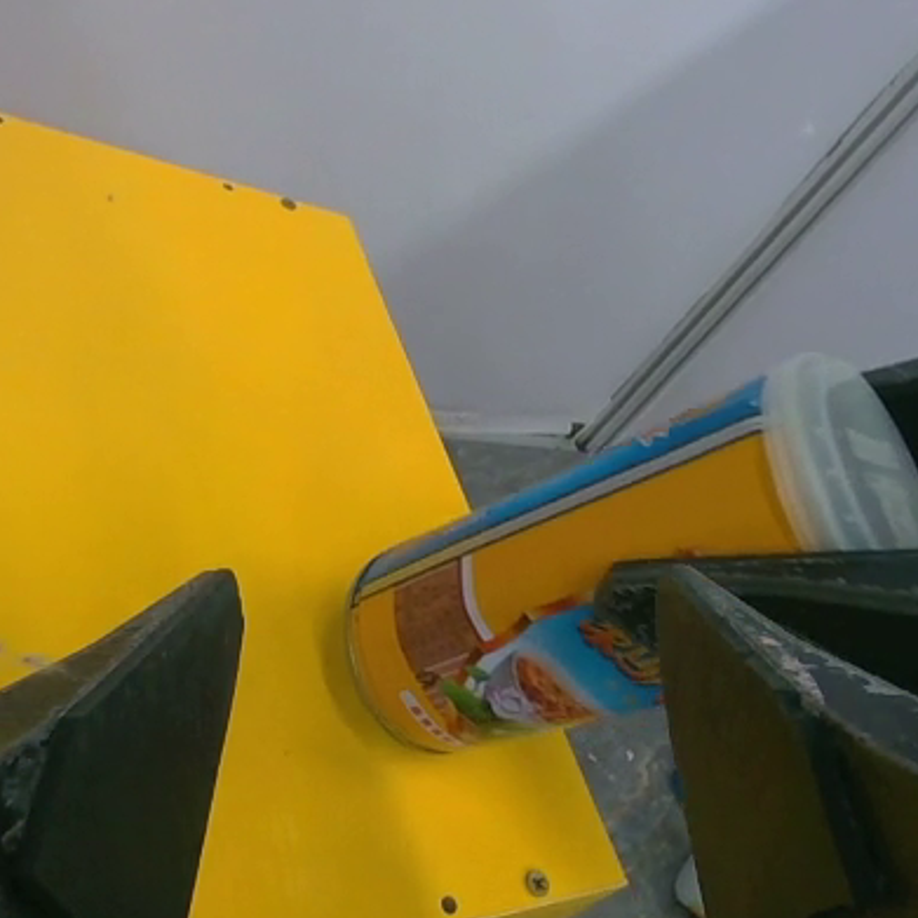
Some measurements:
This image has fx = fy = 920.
sideways offset the white lid at column 853, row 489 vs gripper
(Unit: metres)

0.080 to the right

Tell me how far into the scene the white lid at column 853, row 489 sits, measured from the camera. (Unit: metres) Leave out the unit.

0.179

